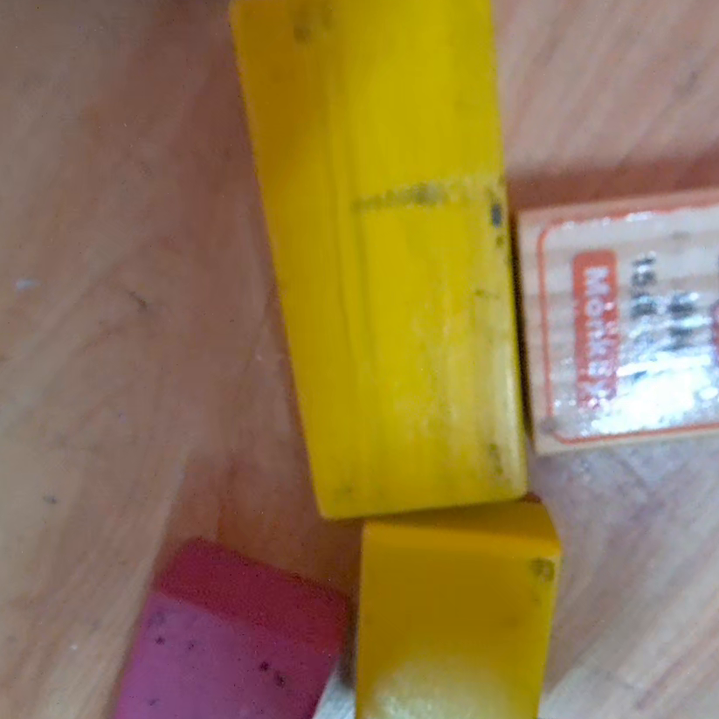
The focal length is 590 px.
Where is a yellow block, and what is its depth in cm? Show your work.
Pixel: (365, 60)
Opposite edges: (273, 258), (507, 232)
Size in the image = √((507 − 273)² + (258 − 232)²) = 235 px
Real size ≈ 2.9 cm
Depth = focal length × real size / size in the image = 590 × 2.9 / 235 = 7.3 cm
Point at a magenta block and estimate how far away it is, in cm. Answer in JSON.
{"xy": [243, 628], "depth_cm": 8.7}
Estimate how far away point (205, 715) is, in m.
0.091
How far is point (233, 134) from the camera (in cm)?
8.2
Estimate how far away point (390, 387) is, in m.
0.077
